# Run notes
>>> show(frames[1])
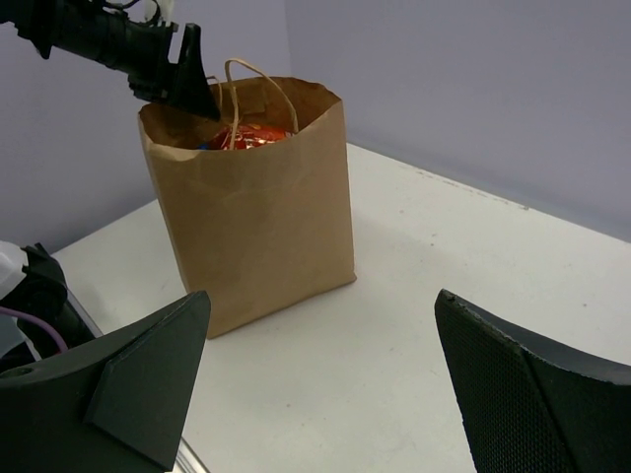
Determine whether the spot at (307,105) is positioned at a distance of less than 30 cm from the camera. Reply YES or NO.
NO
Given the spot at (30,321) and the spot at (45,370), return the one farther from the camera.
spot at (30,321)
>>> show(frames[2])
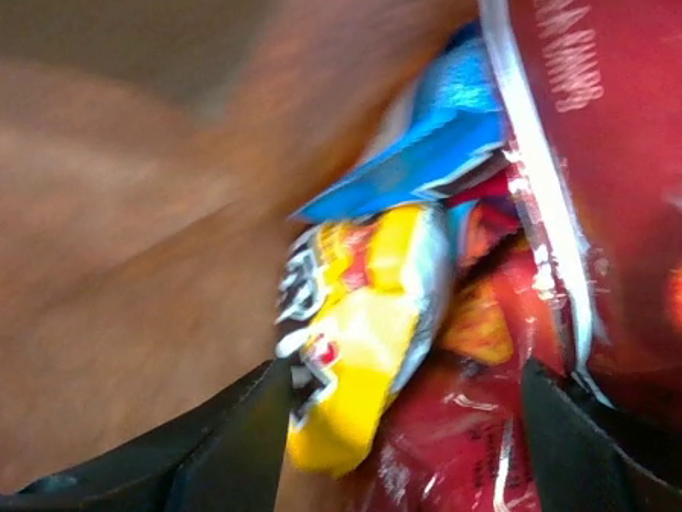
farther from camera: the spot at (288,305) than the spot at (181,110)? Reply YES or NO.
YES
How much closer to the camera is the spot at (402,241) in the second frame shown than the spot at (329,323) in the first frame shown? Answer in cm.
43
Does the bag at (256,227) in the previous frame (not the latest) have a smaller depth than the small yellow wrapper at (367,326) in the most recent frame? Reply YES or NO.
NO
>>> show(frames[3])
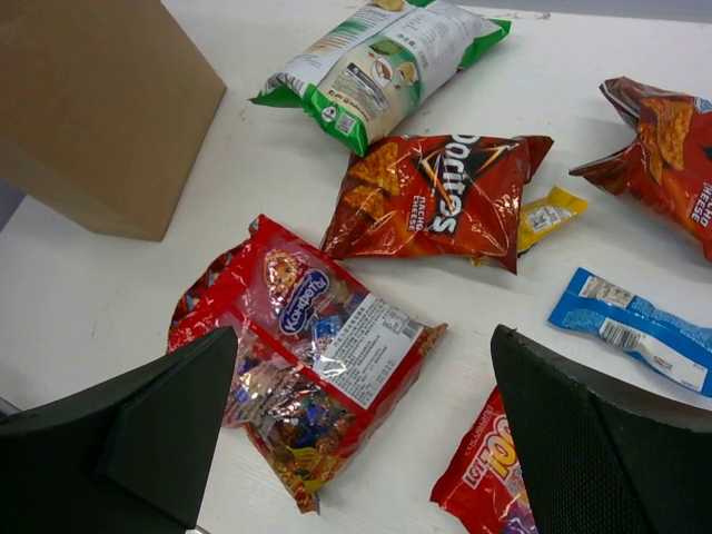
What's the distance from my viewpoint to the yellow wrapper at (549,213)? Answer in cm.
41
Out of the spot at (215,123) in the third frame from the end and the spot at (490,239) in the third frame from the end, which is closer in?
spot at (215,123) in the third frame from the end
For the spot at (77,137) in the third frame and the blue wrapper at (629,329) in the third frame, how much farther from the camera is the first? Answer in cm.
6
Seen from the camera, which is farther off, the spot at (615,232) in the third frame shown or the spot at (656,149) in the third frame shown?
spot at (615,232) in the third frame shown
